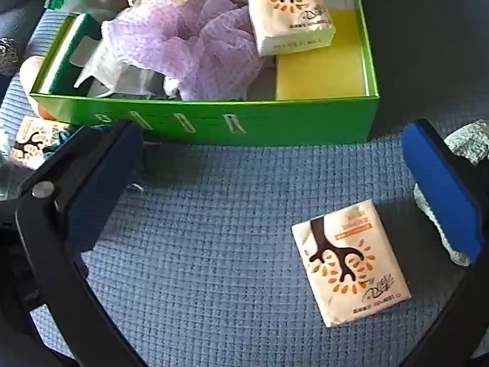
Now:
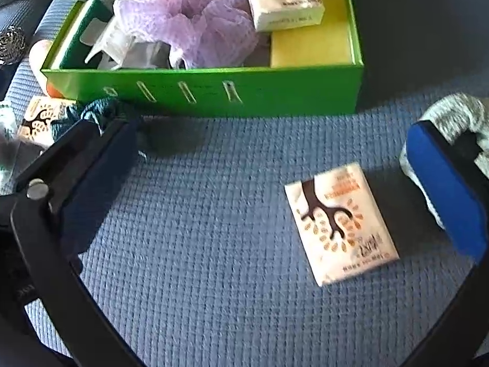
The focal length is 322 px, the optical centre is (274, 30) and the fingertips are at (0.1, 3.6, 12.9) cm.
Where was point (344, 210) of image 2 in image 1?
[355, 251]
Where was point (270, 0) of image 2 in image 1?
[275, 21]
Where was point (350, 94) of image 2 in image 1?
[363, 124]
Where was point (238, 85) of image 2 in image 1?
[241, 117]
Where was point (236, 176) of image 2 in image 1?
[240, 211]
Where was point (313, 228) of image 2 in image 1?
[322, 270]
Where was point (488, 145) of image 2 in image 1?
out of view
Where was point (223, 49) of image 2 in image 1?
[222, 75]
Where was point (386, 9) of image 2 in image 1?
[399, 22]
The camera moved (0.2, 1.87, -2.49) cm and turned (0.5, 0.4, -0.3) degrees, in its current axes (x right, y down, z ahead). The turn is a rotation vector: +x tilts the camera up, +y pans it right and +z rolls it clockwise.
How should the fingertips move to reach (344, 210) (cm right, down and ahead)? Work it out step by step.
Same point in image 1: (355, 251)
Lens distortion: too large to triangulate
Estimated depth ≈ 17.7 cm
Right of the camera ≈ 4.4 cm
Down from the camera ≈ 11.3 cm
Offset = (right, down, depth) - fingertips = (4.4, 11.3, 17.7) - (0.1, 3.6, 12.9) = (4.3, 7.7, 4.8) cm
Would the fingertips close on that exact spot? no
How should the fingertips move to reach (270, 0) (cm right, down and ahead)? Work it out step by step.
Same point in image 1: (275, 21)
Lens distortion: small
With the camera's turn undone = (275, 21) rotated by (-0.5, -0.4, 0.3) degrees = (273, 24)
Parallax in y = 24 - 0 = 24 px
Pixels from centre = 24 - 30 = -6 px
Depth = (focal length * move down - pixels from centre * move ahead) / parallax = (322 * 1.87 - (-6) * (-2.49)) / 24 = (602.14 - 14.94) / 24 = 587.2 / 24 = 24.5 cm
Right of the camera = (x - centre x) * depth / focal length = (270 - 274) * 24.5 / 322 = -0.3 cm
Down from the camera = (y - centre y) * depth / focal length = (0 - 30) * 24.5 / 322 = -2.3 cm
Offset = (right, down, depth) - fingertips = (-0.3, -2.3, 24.5) - (0.1, 3.6, 12.9) = (-0.4, -5.9, 11.6) cm
Would the fingertips close on that exact spot? no
